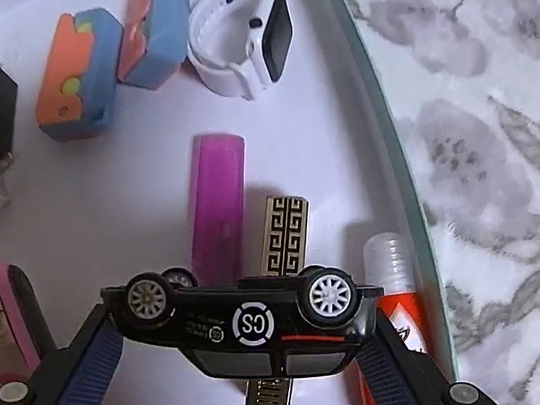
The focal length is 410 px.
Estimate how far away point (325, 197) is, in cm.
16.9
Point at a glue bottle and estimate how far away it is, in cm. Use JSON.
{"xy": [387, 262], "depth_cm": 14.3}
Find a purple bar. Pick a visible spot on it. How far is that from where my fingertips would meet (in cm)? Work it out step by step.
Where the fingertips would meet: pixel (237, 314), depth ≈ 12.9 cm
Purple bar: pixel (217, 154), depth ≈ 17.1 cm
Ahead = object depth - fingertip depth = 17.1 - 12.9 = 4.2 cm
Right of the fingertips ≈ -0.8 cm
Down from the fingertips ≈ -5.6 cm
Distance = √(ahead² + right² + down²) = √(4.2² + (-0.8)² + (-5.6)²) = 7.0 cm
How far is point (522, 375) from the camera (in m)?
0.14
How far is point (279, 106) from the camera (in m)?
0.18
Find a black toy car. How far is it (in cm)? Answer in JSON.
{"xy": [309, 322], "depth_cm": 9.1}
